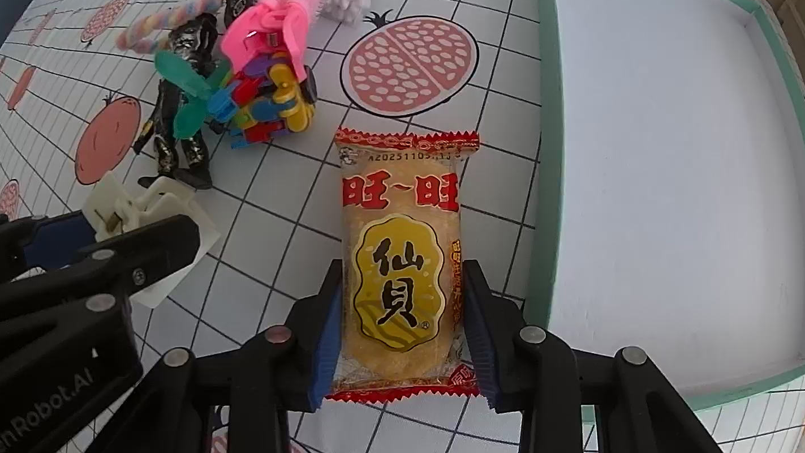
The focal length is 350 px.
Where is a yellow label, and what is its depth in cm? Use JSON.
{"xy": [399, 257], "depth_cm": 10.3}
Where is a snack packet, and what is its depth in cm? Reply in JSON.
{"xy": [401, 301], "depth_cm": 9.8}
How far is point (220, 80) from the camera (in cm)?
12.9
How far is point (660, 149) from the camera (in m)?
0.138
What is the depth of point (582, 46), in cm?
16.1
